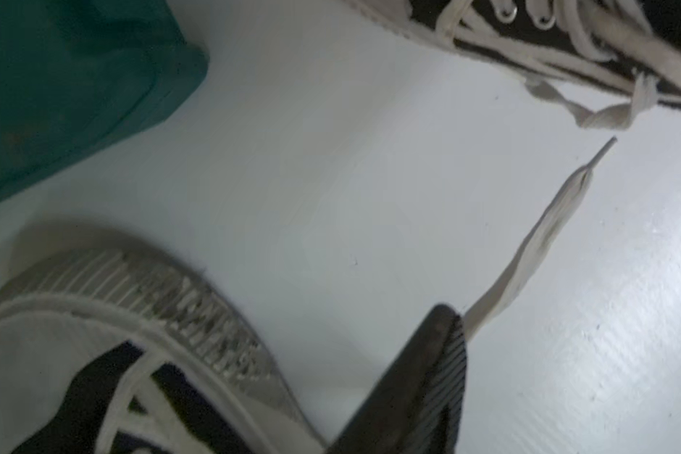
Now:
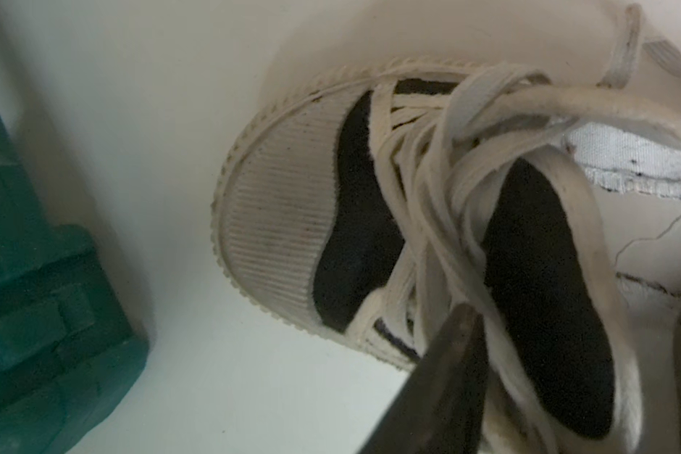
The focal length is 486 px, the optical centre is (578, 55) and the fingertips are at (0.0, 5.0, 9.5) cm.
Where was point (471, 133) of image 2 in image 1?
out of view
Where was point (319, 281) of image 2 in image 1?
out of view
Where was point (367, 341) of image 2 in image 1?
[461, 22]
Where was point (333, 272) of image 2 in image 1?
out of view
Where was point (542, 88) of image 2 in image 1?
out of view
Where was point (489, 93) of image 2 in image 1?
out of view
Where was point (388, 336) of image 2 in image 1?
[488, 11]
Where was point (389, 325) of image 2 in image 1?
out of view
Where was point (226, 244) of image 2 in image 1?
out of view
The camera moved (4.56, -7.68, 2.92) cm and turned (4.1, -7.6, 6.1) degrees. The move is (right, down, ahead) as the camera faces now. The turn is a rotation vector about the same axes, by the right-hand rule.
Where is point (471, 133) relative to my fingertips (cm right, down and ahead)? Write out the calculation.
In image 1: out of view, so can't triangulate
Depth by eye ≈ 10.9 cm
Right of the camera = (x - centre x) · depth / focal length = (471 - 578) · 10.9 / 486 = -2.4 cm
Down from the camera = (y - centre y) · depth / focal length = (133 - 55) · 10.9 / 486 = 1.7 cm
Offset = (right, down, depth) - fingertips = (-2.4, 1.7, 10.9) - (0.0, 5.0, 9.5) = (-2.4, -3.3, 1.4) cm
Between the fingers? no
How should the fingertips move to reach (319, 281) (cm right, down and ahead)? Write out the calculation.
In image 1: out of view, so can't triangulate
Depth by eye ≈ 16.1 cm
Right of the camera ≈ -8.6 cm
Down from the camera ≈ 7.0 cm
Offset = (right, down, depth) - fingertips = (-8.6, 7.0, 16.1) - (0.0, 5.0, 9.5) = (-8.6, 2.0, 6.6) cm
Between the fingers? no
